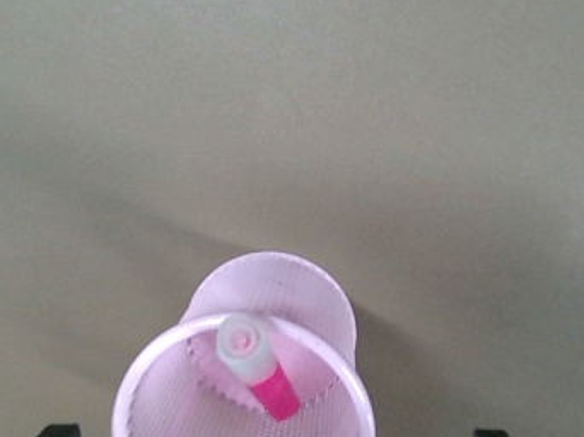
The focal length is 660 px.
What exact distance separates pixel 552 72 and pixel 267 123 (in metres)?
0.129

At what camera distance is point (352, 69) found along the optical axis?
29.4 centimetres

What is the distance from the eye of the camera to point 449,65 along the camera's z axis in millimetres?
291

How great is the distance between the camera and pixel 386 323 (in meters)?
0.316

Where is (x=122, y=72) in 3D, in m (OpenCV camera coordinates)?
(-0.076, -0.066, 0.300)

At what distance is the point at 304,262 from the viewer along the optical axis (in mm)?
312

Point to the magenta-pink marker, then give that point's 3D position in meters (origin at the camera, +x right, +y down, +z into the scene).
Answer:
(256, 371), at (-0.011, 0.050, 0.218)

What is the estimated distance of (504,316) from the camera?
1.023ft

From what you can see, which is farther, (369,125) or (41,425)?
(41,425)

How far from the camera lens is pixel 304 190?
1.003ft

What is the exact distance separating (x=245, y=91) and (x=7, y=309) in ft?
0.518

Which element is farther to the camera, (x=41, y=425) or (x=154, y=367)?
(x=41, y=425)

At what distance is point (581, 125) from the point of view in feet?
0.958

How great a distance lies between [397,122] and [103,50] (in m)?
0.135

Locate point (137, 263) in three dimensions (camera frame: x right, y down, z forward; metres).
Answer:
(-0.073, 0.021, 0.318)

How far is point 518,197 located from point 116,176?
18.5cm

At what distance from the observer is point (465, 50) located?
0.289 metres

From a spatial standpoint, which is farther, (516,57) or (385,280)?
(385,280)
